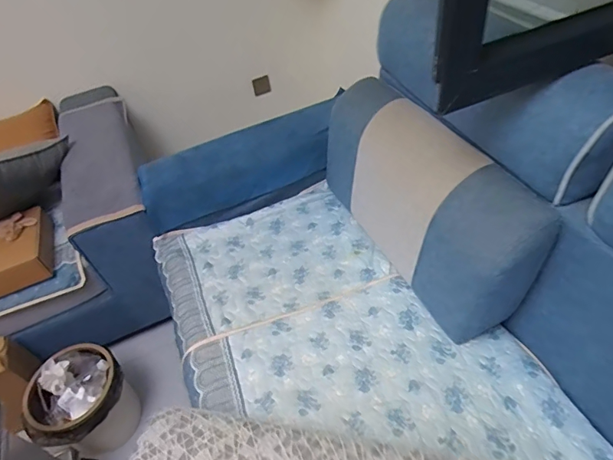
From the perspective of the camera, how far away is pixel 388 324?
104.2 cm

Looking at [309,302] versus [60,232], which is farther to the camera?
[60,232]

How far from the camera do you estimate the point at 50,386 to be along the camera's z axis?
1218 mm

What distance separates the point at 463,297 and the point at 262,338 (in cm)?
47.6

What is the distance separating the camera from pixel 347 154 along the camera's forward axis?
4.178ft

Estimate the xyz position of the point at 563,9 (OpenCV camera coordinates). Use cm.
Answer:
(41.4, -35.5, 69.6)

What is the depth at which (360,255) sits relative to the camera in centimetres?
119.7

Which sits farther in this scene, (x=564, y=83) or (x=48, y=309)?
(x=48, y=309)

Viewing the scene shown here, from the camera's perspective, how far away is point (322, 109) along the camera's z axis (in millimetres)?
1347

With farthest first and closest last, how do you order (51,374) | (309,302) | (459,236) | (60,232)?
(60,232)
(51,374)
(309,302)
(459,236)

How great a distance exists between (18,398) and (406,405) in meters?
1.084

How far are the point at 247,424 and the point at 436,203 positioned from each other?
0.573 metres

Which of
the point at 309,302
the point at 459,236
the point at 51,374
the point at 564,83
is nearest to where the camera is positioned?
the point at 564,83

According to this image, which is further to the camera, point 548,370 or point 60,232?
point 60,232

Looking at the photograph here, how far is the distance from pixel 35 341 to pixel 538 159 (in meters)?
1.534

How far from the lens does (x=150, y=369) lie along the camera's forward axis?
154.5 centimetres

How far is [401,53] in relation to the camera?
109.0 centimetres

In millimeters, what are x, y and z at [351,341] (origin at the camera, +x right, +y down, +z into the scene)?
(106, 264, 1024)

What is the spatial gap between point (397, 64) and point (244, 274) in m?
0.685

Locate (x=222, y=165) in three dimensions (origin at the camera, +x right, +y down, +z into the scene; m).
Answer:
(-0.254, -0.194, 1.310)

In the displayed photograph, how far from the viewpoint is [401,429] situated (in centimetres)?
88.5

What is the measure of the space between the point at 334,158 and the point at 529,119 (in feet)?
2.064

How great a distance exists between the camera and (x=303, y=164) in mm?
1376
